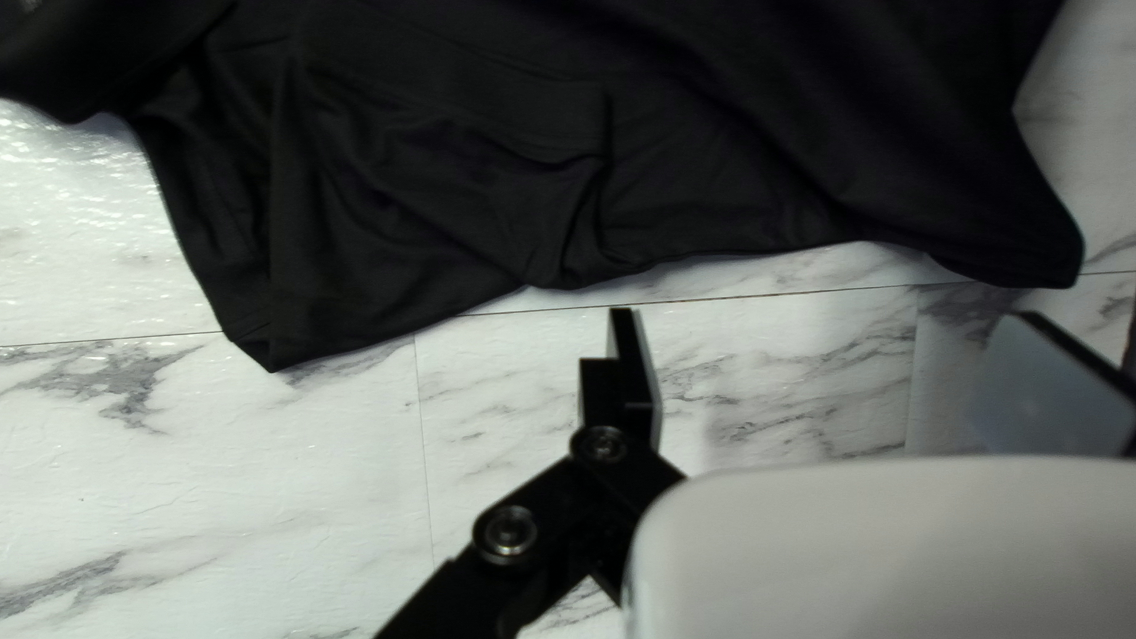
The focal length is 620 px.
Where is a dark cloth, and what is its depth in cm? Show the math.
Position in the image: (439, 151)
Endpoints: (160, 185), (1047, 185)
Size in pixels = 1047 - 160 = 887 px
Real size ≈ 44.0 cm
Distance = focal length · real size / size in pixels = 620 · 44.0 / 887 = 30.8 cm
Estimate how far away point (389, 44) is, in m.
0.30
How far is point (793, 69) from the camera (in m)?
0.33
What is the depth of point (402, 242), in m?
0.32
